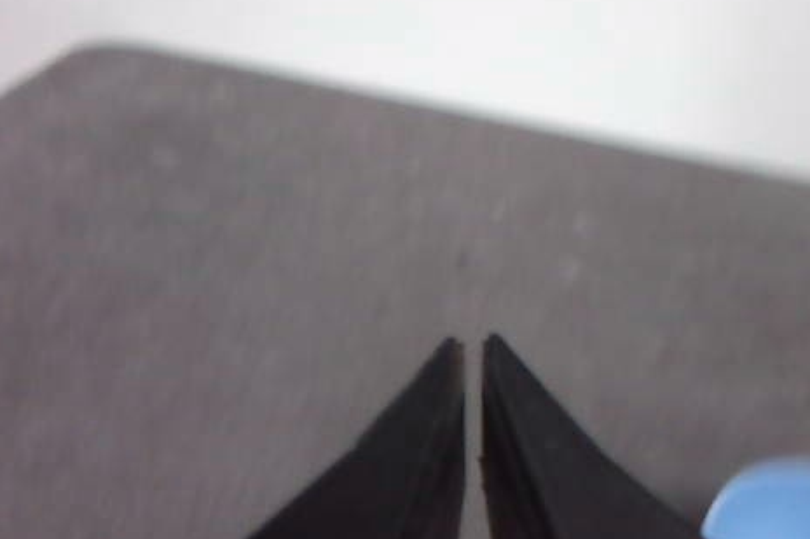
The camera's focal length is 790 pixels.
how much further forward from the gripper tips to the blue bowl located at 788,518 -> Roughly 0.144 m
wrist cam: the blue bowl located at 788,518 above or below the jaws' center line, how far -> 0.171 m down
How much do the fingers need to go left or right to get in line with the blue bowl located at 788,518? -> 0.124 m right
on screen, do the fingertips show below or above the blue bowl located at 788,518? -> Above
